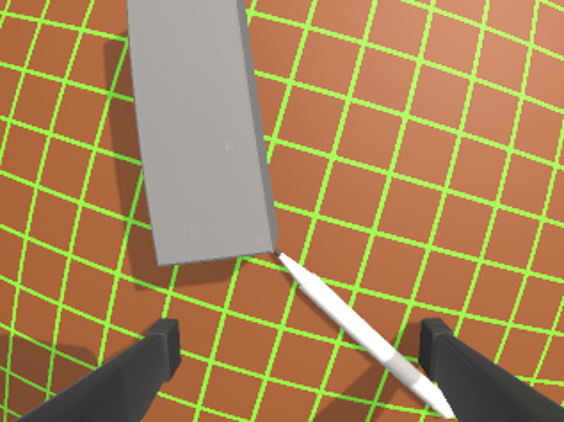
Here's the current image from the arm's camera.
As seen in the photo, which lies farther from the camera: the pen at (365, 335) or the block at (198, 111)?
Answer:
pen
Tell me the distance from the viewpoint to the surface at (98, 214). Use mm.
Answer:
168
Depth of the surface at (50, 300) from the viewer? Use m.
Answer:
0.172
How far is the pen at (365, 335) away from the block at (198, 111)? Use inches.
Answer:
3.8
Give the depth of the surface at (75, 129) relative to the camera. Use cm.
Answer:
16.6
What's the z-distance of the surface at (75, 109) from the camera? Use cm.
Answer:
16.5
